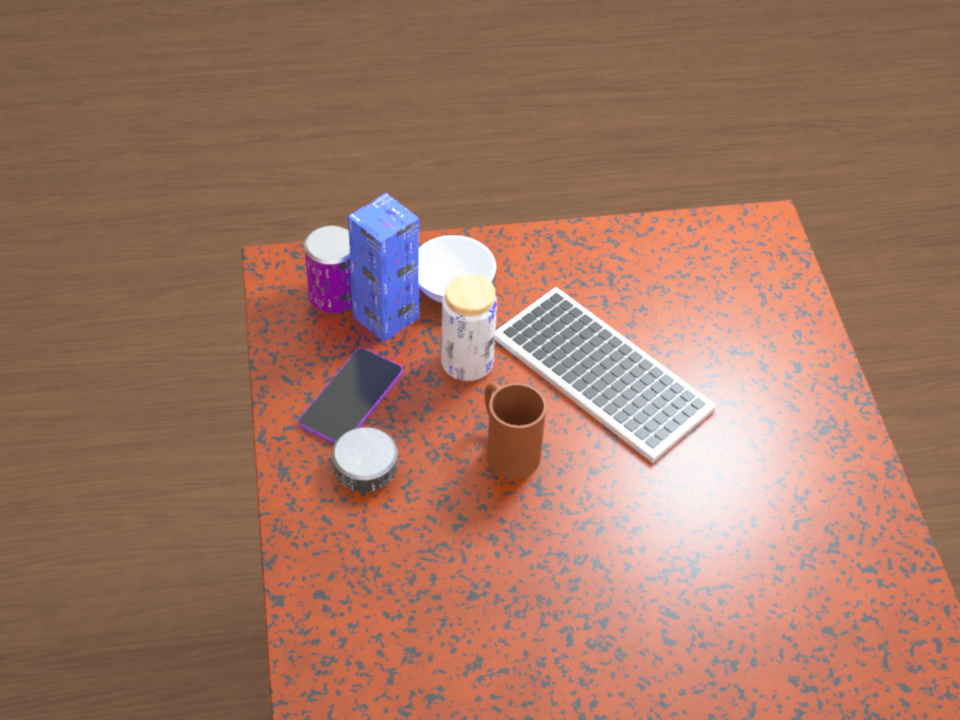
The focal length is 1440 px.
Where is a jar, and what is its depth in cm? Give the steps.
Location: (468, 327)
Edge pixels: (442, 327), (494, 327)
Apparent span = 494 - 442 = 52 px
Actual span: about 6.9 cm
Distance from the camera = focal length * actual span / apparent span = 1440 * 6.9 / 52 = 191.1 cm
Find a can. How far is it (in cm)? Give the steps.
Location: (365, 459)
Edge pixels: (332, 459), (397, 459)
Apparent span = 397 - 332 = 65 px
Actual span: about 8.4 cm
Distance from the camera = focal length * actual span / apparent span = 1440 * 8.4 / 65 = 186.1 cm
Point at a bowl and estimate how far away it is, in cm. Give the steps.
Location: (451, 263)
Edge pixels: (419, 279), (487, 249)
Apparent span = sqrt((487 - 419)^2 + (279 - 249)^2) = 74 px
Actual span: about 10.8 cm
Distance from the camera = focal length * actual span / apparent span = 1440 * 10.8 / 74 = 210.2 cm
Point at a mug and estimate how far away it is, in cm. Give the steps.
Location: (511, 441)
Edge pixels: (515, 383), (515, 478)
Apparent span = 478 - 383 = 95 px
Actual span: about 12.6 cm
Distance from the camera = focal length * actual span / apparent span = 1440 * 12.6 / 95 = 191.0 cm
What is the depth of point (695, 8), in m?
3.929
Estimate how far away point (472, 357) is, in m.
1.952
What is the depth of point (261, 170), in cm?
346.2
